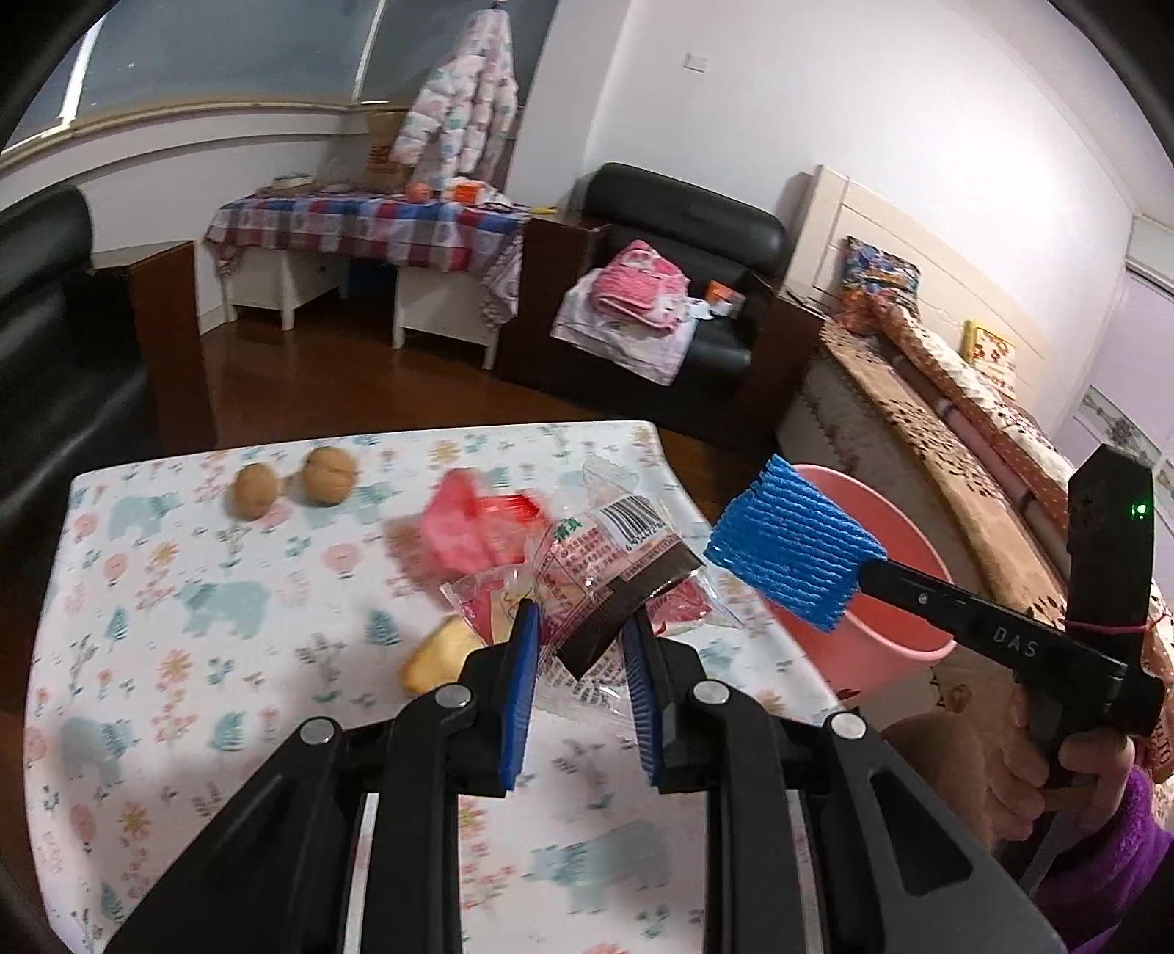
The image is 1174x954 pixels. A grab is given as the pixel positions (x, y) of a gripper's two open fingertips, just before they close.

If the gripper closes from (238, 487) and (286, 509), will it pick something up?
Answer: Yes

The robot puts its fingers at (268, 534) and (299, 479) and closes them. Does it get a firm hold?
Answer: No

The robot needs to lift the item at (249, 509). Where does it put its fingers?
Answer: [[243, 528], [280, 476]]

